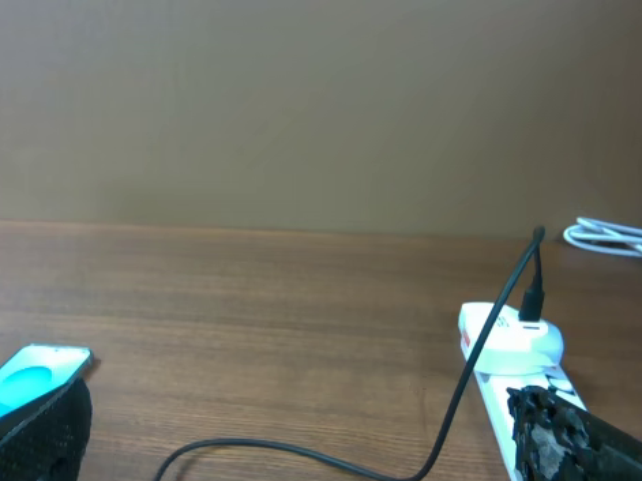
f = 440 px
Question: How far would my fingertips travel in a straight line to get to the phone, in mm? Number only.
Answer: 354

